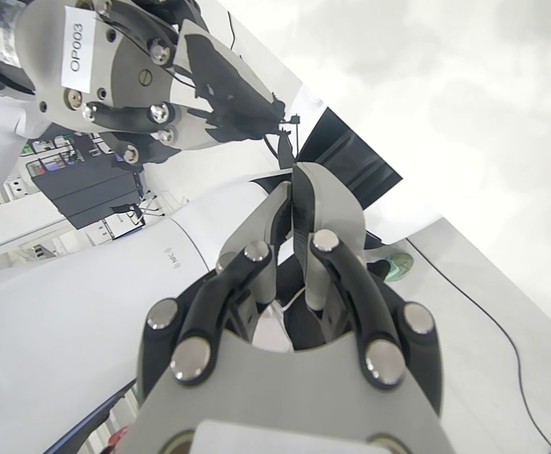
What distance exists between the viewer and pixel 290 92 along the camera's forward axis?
4.029 feet

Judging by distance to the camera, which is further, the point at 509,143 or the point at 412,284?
the point at 412,284

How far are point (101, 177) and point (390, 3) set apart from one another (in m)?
5.09

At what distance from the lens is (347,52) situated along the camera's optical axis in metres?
0.28

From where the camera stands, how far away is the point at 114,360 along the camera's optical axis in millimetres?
403

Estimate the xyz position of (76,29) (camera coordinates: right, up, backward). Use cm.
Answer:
(-8.9, 8.9, -10.4)

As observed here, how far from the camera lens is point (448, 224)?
100.3cm

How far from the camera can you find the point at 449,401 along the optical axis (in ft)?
5.25

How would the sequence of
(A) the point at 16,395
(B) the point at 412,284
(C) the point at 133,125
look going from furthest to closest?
(B) the point at 412,284
(A) the point at 16,395
(C) the point at 133,125

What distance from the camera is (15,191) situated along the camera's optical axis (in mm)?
4689

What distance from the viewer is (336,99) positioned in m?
0.34

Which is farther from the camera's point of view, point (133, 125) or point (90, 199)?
point (90, 199)

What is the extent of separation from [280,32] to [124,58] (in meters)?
0.33

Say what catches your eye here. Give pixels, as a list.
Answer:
- zip tie [294,120]

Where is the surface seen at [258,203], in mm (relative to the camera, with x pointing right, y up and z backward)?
(-35, 57, -565)

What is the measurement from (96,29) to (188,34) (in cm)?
5.8

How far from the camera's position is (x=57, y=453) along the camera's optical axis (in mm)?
377

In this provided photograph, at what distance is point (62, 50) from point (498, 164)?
35.2 centimetres
